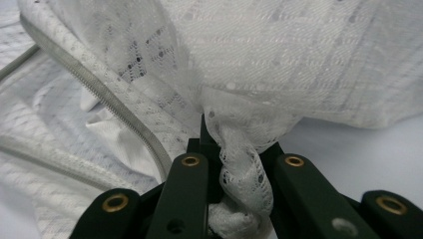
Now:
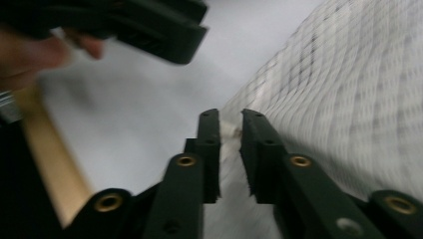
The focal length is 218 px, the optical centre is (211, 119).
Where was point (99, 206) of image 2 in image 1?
on the gripper
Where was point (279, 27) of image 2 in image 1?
out of view
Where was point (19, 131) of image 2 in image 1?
out of view
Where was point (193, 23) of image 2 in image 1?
moved
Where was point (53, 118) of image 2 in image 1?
out of view
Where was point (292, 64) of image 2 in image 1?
out of view
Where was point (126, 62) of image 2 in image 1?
out of view
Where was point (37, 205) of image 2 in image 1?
out of view
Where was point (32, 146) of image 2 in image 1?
out of view
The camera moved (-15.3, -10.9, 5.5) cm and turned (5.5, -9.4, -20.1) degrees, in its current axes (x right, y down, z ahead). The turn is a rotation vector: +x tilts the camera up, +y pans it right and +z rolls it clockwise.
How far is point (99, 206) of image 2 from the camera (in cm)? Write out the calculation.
In image 1: it moves with the camera, so can't triangulate
Depth by eye ≈ 5.5 cm
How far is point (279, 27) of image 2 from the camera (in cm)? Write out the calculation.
In image 1: out of view, so can't triangulate
Depth by eye ≈ 23.2 cm
